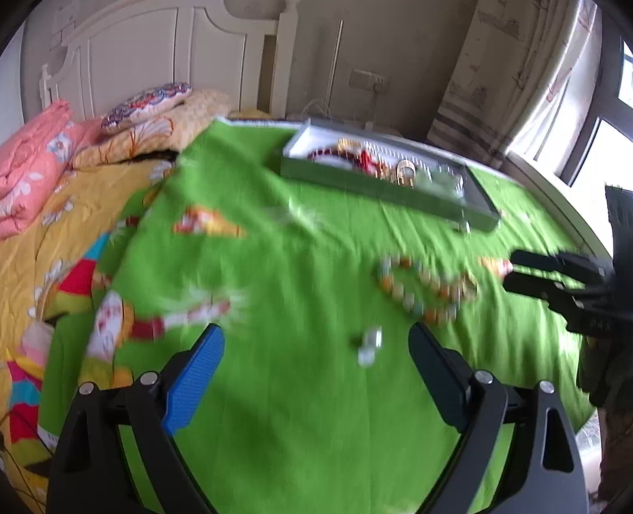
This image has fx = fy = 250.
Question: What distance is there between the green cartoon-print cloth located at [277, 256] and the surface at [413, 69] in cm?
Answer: 115.9

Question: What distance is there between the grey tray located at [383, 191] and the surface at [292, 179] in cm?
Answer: 10.5

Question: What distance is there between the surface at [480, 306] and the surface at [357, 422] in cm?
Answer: 15.8

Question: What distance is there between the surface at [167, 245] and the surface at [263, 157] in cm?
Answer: 18.3

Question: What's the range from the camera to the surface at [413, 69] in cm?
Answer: 83.8

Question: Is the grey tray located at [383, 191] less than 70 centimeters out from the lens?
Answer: yes

